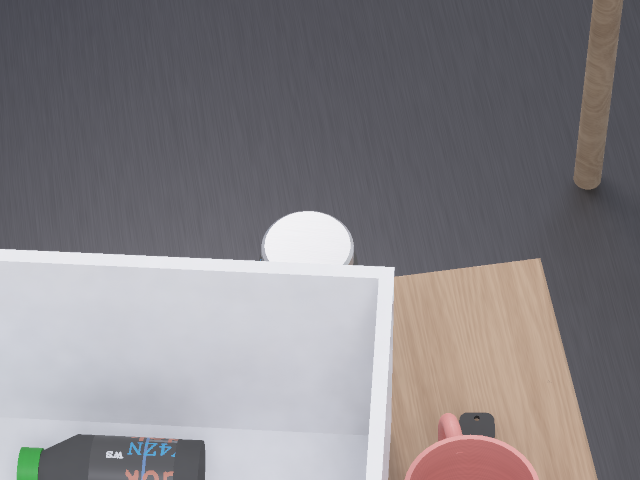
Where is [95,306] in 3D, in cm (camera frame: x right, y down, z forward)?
(-13.4, 4.0, 148.3)

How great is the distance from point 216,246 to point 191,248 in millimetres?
25

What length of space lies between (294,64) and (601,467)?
586 millimetres

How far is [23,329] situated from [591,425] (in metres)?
0.959

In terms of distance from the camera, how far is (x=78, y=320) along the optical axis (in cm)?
149.6

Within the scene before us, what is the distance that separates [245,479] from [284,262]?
175 mm

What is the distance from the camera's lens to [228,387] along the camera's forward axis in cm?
154.2

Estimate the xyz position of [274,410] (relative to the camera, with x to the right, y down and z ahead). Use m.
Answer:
(-0.029, 0.107, 1.559)

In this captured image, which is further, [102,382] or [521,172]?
[521,172]

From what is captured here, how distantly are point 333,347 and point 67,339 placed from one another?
163mm

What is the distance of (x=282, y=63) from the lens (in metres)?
2.638

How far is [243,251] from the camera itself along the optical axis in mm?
2484

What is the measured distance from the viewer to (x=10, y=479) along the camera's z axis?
1557 millimetres

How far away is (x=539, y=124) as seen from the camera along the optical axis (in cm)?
258.1

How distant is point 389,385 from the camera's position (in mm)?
1461

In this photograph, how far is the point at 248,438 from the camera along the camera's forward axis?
1574 millimetres

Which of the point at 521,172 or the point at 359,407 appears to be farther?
the point at 521,172

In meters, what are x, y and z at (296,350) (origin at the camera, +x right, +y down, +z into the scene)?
(-0.014, 0.067, 1.505)

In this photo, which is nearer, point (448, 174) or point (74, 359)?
point (74, 359)

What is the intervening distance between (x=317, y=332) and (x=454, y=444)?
106mm

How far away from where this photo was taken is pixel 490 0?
2690 millimetres
